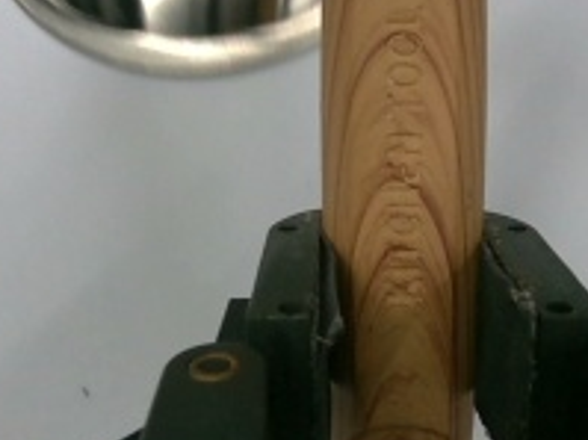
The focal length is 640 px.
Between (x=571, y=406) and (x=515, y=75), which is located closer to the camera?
(x=571, y=406)

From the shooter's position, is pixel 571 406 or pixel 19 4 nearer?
pixel 571 406

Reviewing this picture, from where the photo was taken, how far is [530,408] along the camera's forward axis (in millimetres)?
71

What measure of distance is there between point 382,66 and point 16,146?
149 millimetres

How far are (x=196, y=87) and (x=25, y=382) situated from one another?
94 millimetres

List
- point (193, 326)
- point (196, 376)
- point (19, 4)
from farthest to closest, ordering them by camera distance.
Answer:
point (19, 4), point (193, 326), point (196, 376)

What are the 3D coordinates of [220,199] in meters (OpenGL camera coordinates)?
(-0.020, 0.006, -0.183)

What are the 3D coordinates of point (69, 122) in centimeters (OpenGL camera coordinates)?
(-6.5, 2.9, -19.3)

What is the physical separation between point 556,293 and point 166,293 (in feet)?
0.407

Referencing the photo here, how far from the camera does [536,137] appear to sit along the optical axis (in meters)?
0.176

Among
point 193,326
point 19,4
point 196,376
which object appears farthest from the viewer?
point 19,4

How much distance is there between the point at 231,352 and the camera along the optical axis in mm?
73

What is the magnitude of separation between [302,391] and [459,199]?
0.096 ft

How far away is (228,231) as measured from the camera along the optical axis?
0.592 ft

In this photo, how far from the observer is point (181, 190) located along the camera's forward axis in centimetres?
18.4

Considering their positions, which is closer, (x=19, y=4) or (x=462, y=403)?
(x=462, y=403)

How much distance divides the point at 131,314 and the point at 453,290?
0.118 metres

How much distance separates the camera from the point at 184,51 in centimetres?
18.8

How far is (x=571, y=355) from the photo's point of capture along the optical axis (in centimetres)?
6.9

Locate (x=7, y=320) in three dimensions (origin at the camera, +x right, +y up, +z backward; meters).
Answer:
(-0.078, -0.027, -0.182)

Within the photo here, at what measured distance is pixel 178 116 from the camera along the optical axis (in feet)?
0.621

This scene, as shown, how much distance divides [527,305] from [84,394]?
13.7 centimetres

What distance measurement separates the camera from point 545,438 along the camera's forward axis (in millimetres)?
72
